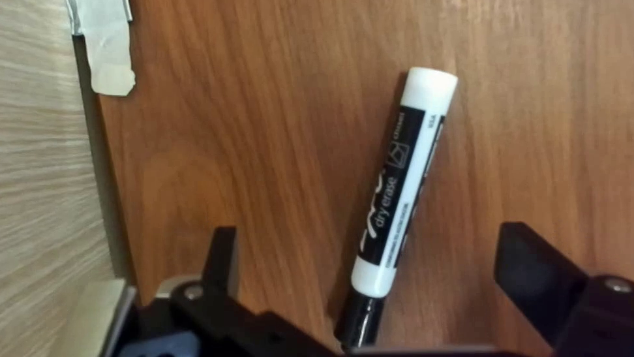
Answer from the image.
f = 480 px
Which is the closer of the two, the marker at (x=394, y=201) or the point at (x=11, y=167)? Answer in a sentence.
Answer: The point at (x=11, y=167) is in front.
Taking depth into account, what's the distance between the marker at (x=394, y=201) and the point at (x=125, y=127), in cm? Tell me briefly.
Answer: Best guess: 12.7 cm.
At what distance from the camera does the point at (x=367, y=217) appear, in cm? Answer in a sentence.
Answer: That's 20.2 cm.
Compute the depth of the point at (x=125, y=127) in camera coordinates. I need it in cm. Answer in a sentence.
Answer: I'd estimate 21.8 cm.
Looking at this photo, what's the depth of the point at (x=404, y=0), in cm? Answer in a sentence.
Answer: I'd estimate 20.2 cm.
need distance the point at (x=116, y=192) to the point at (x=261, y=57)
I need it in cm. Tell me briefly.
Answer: Looks like 9.4 cm.
